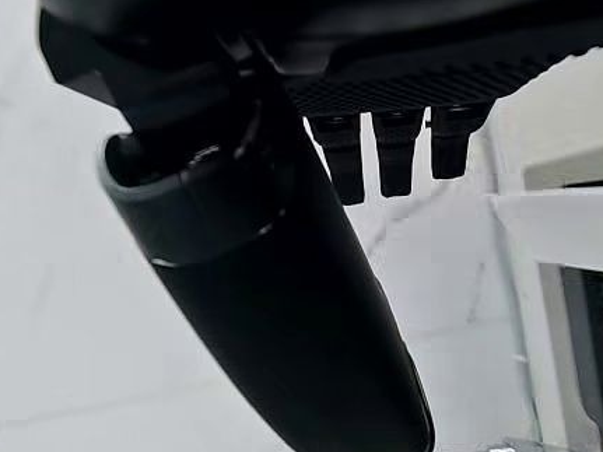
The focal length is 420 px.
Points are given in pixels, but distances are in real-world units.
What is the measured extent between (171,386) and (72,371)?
11.8cm

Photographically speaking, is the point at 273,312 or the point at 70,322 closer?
the point at 273,312

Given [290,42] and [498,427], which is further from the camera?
[498,427]

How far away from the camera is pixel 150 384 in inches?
20.79

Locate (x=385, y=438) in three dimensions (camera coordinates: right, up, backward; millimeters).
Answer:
(18, -44, -84)

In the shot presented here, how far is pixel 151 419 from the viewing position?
0.53 metres

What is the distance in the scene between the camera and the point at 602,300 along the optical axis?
0.33 m

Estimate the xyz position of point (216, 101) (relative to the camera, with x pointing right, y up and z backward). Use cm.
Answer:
(-1.1, 1.7, -6.0)

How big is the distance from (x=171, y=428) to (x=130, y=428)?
4.9 cm

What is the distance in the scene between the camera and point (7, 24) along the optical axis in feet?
1.75

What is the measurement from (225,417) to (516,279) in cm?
39.6

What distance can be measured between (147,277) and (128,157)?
19.42 inches

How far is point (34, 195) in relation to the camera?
0.53m

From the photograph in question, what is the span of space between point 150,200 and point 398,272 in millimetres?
478

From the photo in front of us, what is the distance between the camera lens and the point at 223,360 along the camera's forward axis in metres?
0.08

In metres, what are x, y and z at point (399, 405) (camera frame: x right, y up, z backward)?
(0.020, -0.037, -0.082)

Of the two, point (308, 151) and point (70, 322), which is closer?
point (308, 151)

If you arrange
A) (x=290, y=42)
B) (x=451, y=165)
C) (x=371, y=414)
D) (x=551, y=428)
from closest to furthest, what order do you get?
(x=290, y=42)
(x=371, y=414)
(x=451, y=165)
(x=551, y=428)

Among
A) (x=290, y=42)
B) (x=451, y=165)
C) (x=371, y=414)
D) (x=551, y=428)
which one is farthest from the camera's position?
(x=551, y=428)

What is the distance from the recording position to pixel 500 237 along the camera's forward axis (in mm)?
494

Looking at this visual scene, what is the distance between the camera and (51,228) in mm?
532

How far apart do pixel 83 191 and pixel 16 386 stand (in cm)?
25.1

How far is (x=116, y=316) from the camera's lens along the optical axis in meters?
0.53
